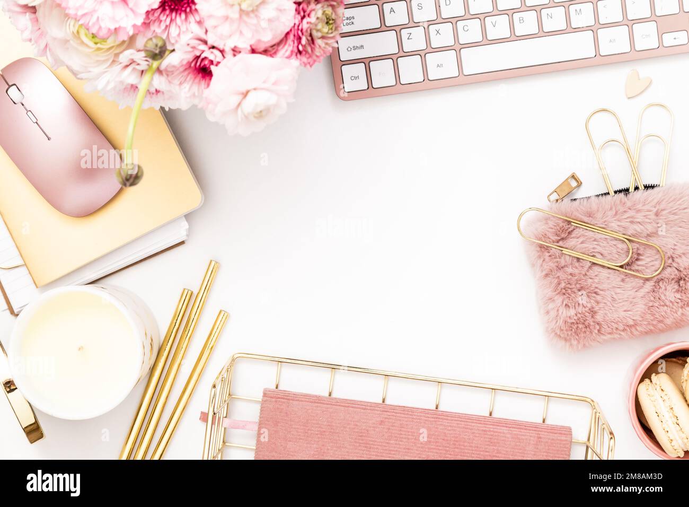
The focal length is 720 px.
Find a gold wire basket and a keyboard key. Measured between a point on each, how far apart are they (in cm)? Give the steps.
Gold wire basket: pixel (229, 397), depth ≈ 48.8 cm
Keyboard key: pixel (527, 53), depth ≈ 46.5 cm
Difference across the image ≈ 29.8 cm
Depth difference = 48.8 - 46.5 = 2.3 cm
Distance = √(difference across the image² + depth difference²) = √(29.8² + 2.3²) = 29.9 cm
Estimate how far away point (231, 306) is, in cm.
49.2
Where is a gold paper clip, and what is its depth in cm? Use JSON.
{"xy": [591, 257], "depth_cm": 46.0}
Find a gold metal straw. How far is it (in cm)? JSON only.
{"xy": [176, 360], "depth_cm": 48.7}
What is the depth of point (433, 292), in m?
0.490
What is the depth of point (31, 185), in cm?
47.0
